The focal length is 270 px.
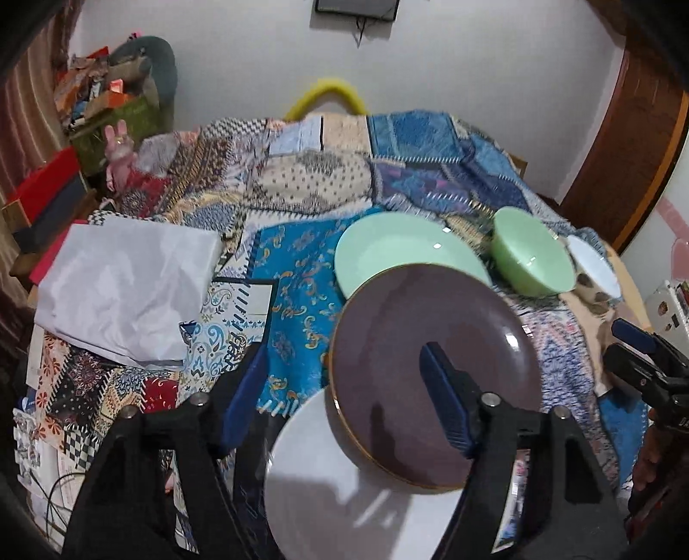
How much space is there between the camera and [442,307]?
0.721 ft

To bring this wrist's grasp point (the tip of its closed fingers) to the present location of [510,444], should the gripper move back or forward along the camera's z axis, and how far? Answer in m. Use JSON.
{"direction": "back", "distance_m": 0.080}

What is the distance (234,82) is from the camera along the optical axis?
1041 mm

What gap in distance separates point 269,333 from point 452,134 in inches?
28.08

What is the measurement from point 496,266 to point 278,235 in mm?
278

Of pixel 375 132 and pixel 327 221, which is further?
pixel 375 132

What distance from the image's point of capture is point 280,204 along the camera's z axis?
1.492 feet

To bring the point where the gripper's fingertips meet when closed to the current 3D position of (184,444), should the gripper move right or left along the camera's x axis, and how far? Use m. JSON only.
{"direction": "left", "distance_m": 0.043}

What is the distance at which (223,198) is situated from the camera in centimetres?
55.2

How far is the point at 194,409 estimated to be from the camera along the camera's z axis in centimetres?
6.5

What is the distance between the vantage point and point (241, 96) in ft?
3.667

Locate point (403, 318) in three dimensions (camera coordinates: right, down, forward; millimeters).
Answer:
(46, 32, 206)

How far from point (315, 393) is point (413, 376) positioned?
0.074 metres

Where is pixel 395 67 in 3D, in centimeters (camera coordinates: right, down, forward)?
(26.9, -113.7, 107.7)

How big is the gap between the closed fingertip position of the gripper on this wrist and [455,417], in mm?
69

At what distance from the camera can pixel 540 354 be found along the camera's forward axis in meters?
0.219

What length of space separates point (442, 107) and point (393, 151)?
1030 millimetres

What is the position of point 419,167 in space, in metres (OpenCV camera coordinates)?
(0.185, -0.278, 0.608)

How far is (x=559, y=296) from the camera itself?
0.288 metres

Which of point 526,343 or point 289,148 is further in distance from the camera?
point 289,148

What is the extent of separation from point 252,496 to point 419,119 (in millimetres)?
866

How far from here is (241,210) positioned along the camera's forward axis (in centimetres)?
46.2

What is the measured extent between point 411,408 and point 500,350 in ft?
0.356

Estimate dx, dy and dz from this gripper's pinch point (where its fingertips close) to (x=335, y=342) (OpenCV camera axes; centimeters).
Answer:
(-0.7, 0.9, 4.8)

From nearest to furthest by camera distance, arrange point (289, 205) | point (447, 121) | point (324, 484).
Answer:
point (324, 484)
point (289, 205)
point (447, 121)

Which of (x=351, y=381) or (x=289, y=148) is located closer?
(x=351, y=381)

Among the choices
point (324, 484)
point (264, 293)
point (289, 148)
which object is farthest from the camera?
point (289, 148)
